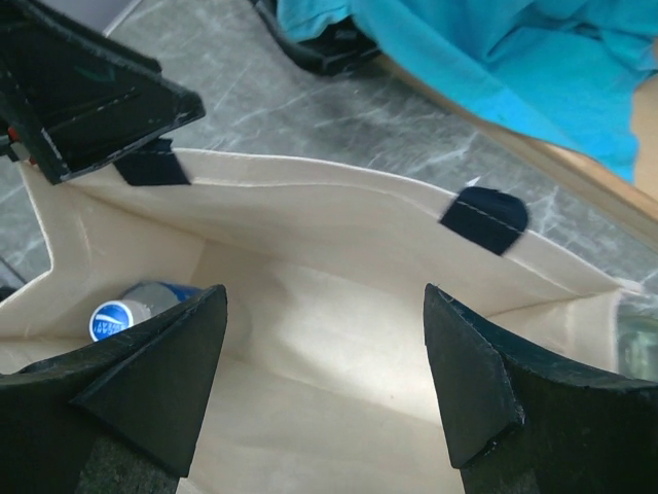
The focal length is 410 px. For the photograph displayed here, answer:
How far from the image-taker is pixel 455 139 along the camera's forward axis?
47.3 centimetres

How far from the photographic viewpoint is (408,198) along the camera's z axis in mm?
218

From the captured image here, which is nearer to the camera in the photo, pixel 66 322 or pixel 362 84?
pixel 66 322

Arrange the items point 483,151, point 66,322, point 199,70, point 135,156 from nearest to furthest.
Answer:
point 135,156, point 66,322, point 483,151, point 199,70

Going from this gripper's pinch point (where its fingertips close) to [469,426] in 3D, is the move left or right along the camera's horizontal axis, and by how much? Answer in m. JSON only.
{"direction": "right", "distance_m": 0.036}

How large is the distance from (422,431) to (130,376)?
367 millimetres

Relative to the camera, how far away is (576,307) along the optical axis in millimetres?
210

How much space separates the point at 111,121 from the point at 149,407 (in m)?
0.162

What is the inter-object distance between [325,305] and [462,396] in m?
0.352

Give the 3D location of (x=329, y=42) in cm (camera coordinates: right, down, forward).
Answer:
(-0.8, -20.9, 41.7)

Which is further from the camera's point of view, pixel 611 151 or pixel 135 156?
pixel 611 151

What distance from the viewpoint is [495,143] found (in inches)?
18.41

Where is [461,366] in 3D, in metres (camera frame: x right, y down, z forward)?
(0.031, 0.030, 0.099)

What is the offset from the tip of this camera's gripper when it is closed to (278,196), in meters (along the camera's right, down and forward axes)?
(-0.030, -0.048, 0.096)

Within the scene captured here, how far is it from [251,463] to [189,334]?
18.7 centimetres

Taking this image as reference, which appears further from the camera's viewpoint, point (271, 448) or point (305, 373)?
point (305, 373)

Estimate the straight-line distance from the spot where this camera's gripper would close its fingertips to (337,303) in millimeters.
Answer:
300

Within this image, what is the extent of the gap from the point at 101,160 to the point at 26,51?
2.00 inches

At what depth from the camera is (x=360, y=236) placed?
31.5 cm

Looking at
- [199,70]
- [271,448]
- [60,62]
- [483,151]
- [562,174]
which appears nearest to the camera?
[60,62]

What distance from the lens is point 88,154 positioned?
19.7cm

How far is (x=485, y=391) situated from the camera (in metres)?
0.083

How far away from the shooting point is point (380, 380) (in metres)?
0.426

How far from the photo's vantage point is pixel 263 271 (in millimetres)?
458

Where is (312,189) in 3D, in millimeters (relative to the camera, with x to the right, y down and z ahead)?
(-15, -32, 238)

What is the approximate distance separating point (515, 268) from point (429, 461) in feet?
0.624

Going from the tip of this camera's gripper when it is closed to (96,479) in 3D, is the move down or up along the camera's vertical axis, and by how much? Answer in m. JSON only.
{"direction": "down", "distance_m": 0.025}
